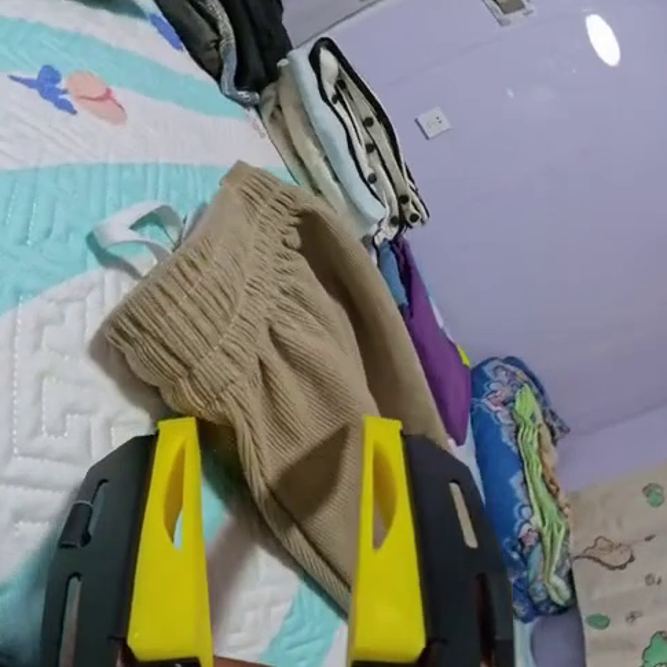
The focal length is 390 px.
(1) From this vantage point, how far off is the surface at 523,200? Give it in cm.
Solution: 153.2 centimetres
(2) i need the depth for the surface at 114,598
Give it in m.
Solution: 0.054 metres
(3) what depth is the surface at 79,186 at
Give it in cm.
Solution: 17.9 centimetres
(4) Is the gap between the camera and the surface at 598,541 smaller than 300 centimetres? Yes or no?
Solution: yes
